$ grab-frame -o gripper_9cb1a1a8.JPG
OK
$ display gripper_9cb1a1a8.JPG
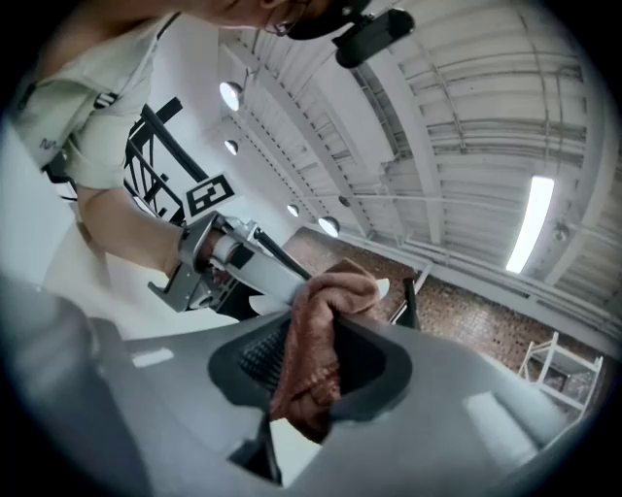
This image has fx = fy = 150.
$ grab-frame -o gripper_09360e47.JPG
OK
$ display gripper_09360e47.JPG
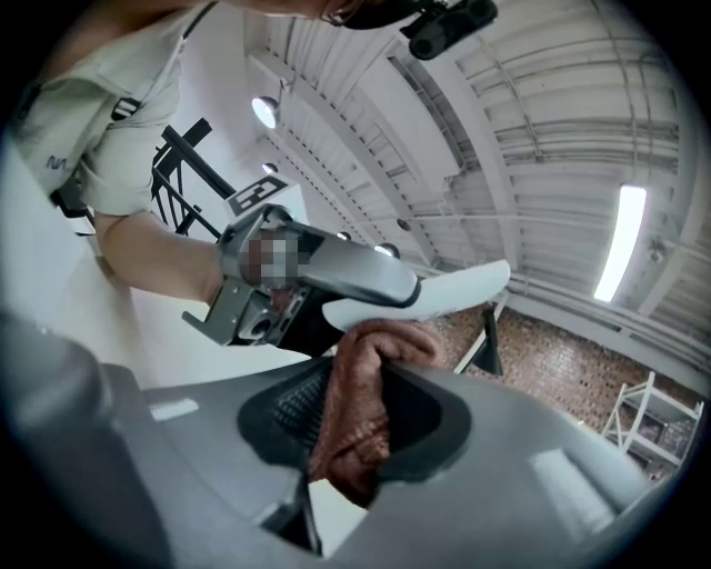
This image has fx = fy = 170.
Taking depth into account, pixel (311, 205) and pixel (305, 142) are 2.4 m apart.
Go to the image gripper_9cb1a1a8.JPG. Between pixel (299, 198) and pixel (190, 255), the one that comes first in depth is pixel (190, 255).
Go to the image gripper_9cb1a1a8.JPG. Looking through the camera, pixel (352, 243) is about 4.1 m away.
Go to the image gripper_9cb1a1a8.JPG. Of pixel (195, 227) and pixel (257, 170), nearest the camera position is pixel (195, 227).
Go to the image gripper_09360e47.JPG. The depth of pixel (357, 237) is 6.5 m.
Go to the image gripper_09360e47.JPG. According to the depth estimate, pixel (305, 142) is 3.4 m from the camera.
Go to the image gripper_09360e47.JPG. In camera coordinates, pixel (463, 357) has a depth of 2.1 m.
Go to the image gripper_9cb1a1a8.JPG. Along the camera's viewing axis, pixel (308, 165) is 3.7 m out.
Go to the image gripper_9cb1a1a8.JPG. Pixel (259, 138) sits 3.8 m from the camera.
